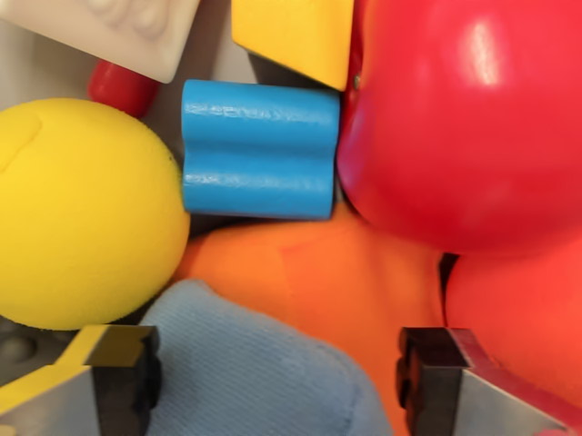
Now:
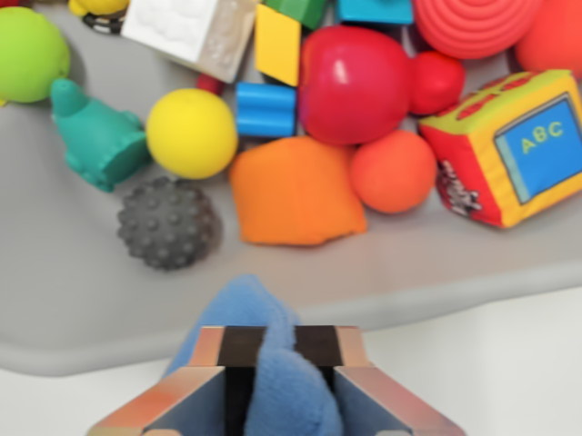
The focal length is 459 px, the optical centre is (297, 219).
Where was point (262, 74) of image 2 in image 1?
[251, 59]
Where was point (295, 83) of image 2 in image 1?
[339, 81]
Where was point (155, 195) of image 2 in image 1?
out of view
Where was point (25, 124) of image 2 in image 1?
out of view
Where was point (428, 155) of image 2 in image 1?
out of view
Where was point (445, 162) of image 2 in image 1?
out of view
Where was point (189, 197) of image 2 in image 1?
hidden
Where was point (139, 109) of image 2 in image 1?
out of view
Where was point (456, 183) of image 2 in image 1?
out of view
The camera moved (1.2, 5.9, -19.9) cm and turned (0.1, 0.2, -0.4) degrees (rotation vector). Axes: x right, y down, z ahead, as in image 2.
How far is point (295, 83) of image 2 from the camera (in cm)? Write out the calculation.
Same point in image 1: (339, 81)
Lens distortion: small
Corrected for the turn = (339, 81) rotated by (-0.1, -0.2, 0.4) degrees = (338, 82)
Parallax in x = 338 − 295 = 43 px
Pixels from centre = 338 − 297 = 41 px
Depth = (focal length × move right − pixels from centre × move ahead) ÷ parallax = (459 × 1.2 − 41 × (-19.9)) ÷ 43 = (550.8 − (-815.9)) ÷ 43 = 1366.7 ÷ 43 = 31.8 cm
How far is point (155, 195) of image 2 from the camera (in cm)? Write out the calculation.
Same point in image 1: out of view, so can't triangulate
Estimated depth ≈ 31.9 cm
